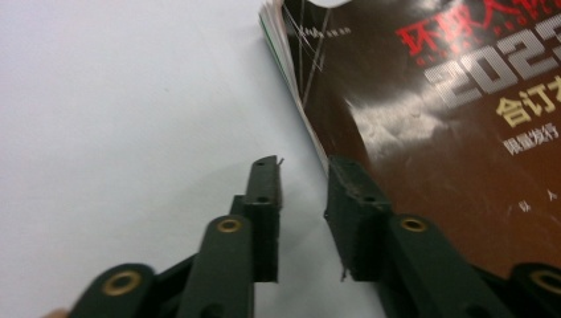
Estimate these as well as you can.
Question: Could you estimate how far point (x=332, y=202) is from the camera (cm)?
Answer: around 9.0 centimeters

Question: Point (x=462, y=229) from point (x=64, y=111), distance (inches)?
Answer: around 6.7 inches

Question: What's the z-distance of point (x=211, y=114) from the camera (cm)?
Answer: around 13.4 centimeters

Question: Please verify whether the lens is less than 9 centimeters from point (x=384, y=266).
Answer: yes

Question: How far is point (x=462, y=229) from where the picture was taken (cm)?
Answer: around 9.8 centimeters

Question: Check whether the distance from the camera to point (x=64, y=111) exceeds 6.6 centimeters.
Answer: yes

